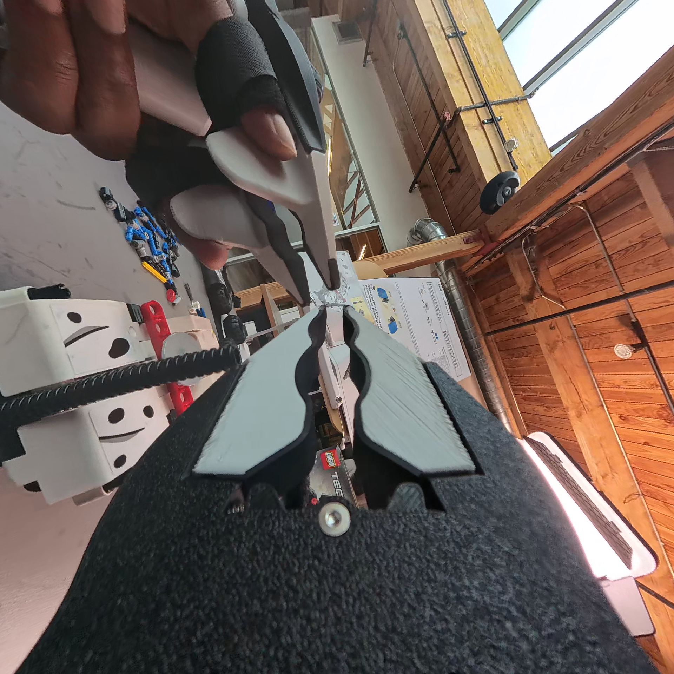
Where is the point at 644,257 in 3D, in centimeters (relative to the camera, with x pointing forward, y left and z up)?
(214.7, -233.6, 60.1)

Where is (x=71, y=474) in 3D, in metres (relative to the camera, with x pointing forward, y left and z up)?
(0.082, 0.077, -0.040)

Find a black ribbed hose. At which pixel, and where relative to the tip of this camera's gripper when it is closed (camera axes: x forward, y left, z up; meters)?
[109, 379], offset (-0.075, 0.062, -0.026)

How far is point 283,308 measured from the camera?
3.961 m

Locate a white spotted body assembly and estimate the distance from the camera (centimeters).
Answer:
(73, 364), 8.4 centimeters

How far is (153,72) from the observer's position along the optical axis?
11.8 centimetres

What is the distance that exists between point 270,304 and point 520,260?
8.882ft

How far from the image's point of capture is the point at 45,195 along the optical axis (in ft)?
0.614

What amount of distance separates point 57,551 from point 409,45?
606.6 centimetres

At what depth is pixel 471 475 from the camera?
63 millimetres

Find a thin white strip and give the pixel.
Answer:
(329, 350)

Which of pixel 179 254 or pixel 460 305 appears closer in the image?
pixel 179 254

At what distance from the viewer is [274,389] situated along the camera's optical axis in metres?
0.085

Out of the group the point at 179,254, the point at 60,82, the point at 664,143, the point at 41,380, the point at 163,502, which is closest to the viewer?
the point at 163,502

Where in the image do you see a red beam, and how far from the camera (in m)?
[160, 328], 0.127 m

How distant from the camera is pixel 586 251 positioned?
2.555 metres

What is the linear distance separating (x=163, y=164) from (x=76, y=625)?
0.538 feet

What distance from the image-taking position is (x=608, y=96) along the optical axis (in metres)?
2.757

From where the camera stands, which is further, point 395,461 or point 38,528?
point 38,528

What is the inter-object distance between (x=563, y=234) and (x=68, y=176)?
3574 mm

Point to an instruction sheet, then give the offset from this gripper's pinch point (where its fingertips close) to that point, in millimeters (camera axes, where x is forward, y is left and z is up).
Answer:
(412, 321), offset (513, -177, 23)

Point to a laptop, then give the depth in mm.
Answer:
(583, 517), 419 mm

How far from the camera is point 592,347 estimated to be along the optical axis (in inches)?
107.65
